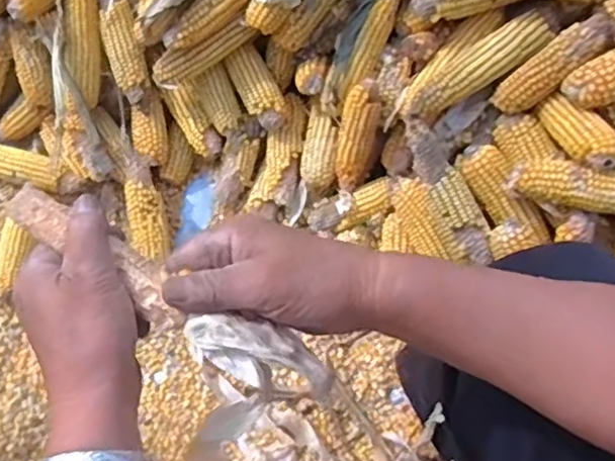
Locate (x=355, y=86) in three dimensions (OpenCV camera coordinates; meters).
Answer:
(0.053, -0.176, 0.796)

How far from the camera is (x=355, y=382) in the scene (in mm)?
846

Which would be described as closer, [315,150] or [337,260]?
[337,260]

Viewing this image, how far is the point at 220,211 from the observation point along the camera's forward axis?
90.1 cm

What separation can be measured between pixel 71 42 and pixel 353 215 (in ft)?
1.449

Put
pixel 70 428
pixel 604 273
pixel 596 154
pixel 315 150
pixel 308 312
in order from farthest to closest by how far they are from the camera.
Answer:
pixel 315 150
pixel 596 154
pixel 604 273
pixel 308 312
pixel 70 428

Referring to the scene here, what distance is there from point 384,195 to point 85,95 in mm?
421

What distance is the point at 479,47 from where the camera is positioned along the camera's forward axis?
76.7cm

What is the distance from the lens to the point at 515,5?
2.613 feet

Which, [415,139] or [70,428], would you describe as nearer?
[70,428]

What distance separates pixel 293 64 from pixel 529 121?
0.300 metres

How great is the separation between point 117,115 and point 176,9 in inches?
8.04

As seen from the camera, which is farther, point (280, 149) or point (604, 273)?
point (280, 149)

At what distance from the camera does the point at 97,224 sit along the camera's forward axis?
1.112 ft

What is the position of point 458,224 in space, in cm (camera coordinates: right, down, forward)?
(16.5, -0.7, 76.1)

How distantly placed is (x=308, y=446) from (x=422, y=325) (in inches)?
19.26

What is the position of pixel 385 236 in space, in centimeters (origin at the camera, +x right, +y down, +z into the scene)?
(9.6, 0.7, 86.5)

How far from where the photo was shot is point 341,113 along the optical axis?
820 millimetres

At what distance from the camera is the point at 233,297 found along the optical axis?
1.084ft

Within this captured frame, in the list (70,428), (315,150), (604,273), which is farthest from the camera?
(315,150)

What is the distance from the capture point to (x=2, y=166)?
2.730ft

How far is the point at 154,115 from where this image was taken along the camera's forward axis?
870 millimetres

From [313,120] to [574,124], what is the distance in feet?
1.034
